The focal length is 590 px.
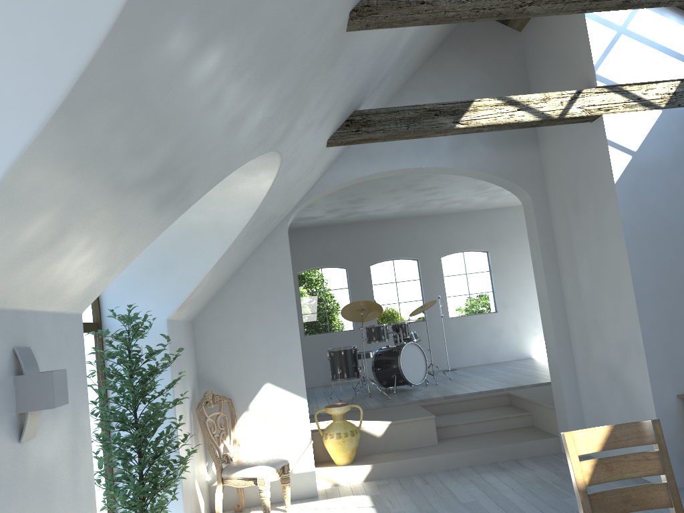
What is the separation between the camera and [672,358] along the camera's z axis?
4812 millimetres

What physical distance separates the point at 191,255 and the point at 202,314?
1.36 meters

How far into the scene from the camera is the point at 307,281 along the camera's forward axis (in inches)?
441

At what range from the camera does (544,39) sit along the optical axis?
5.90 meters

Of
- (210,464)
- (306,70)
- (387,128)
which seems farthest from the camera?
(210,464)

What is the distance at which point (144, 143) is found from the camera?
202 cm

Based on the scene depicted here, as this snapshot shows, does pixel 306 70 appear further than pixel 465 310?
No

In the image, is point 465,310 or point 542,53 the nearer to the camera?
point 542,53

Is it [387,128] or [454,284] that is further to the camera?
[454,284]

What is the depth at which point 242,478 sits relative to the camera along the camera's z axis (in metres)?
5.05

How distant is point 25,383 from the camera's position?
2047mm

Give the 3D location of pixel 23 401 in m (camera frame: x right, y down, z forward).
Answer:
(-1.10, 0.50, 2.04)

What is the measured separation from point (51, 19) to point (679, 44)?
17.7ft

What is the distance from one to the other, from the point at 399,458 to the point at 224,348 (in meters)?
2.14

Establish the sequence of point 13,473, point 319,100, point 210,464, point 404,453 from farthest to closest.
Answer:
point 404,453
point 210,464
point 319,100
point 13,473

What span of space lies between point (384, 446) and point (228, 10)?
5.53 meters

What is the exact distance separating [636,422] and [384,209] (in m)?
7.65

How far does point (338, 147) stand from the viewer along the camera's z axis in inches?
219

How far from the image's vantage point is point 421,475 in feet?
19.5

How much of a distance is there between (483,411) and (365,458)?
185 centimetres

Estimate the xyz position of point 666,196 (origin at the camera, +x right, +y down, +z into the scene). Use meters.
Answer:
(2.73, -0.50, 4.98)

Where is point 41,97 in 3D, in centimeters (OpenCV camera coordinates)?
(-73, -39, 145)

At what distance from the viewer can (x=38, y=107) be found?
145 centimetres
